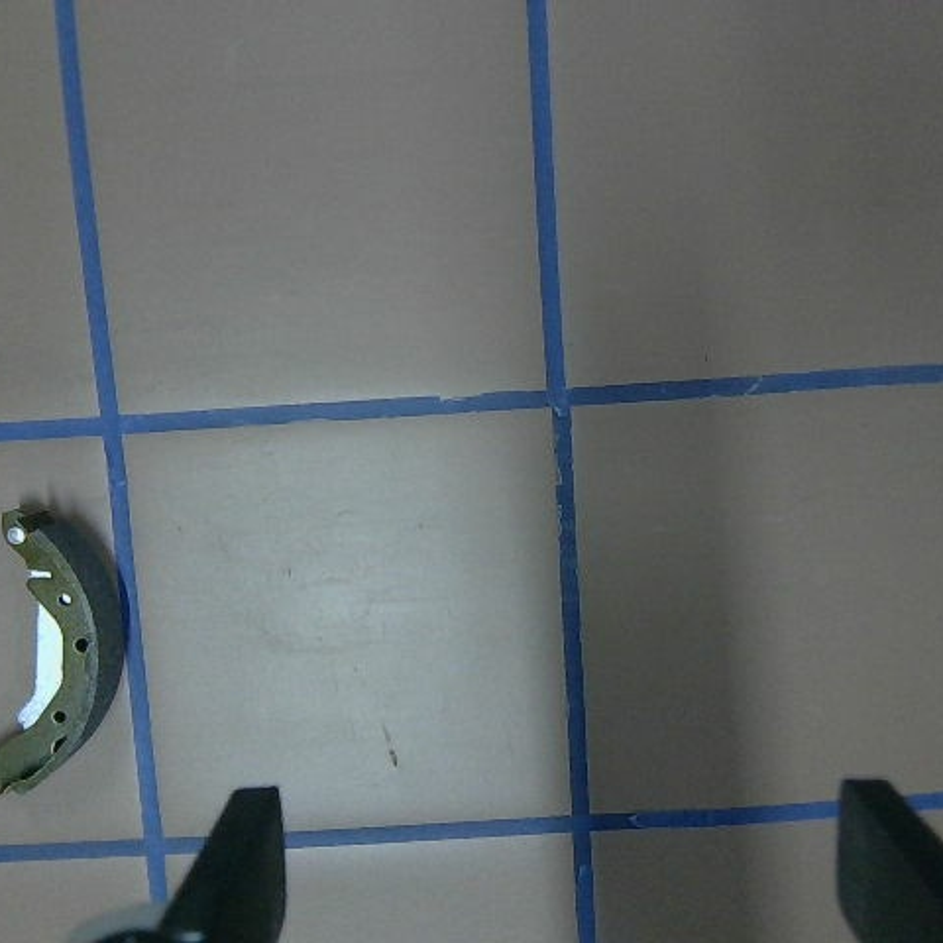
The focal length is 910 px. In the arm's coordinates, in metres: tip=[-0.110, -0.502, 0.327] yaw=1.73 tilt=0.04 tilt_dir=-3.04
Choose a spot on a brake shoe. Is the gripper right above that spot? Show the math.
Brake shoe: pixel (69, 651)
Where the gripper would land: (511, 539)
Offset right in the picture ≈ -0.233 m
Offset up in the picture ≈ -0.052 m
Picture right, in the arm's axes = (cos(yaw), sin(yaw)) = (cos(1.73), sin(1.73)) = (-0.159, 0.987)
Picture up, in the arm's axes = (-sin(yaw), cos(yaw)) = (-0.987, -0.159)
Move = offset right · picture right + offset up · picture up = -0.233 · (-0.159, 0.987) + (-0.052) · (-0.987, -0.159) = (0.088, -0.222) m
Target = tip + move = (-0.110, -0.502) + (0.088, -0.222) = (-0.022, -0.724) m
Distance to move = √(0.088² + (-0.222)²) = 0.239 m
Lined up (within 0.02 m)? 0.239 ≥ 0.02, so no
